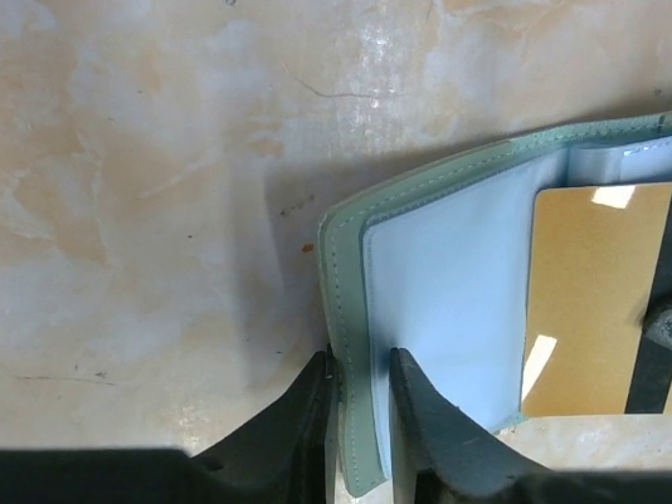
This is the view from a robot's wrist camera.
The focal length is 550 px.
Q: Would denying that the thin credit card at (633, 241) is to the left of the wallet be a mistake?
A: no
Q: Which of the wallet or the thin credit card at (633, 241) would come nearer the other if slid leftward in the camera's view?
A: the thin credit card
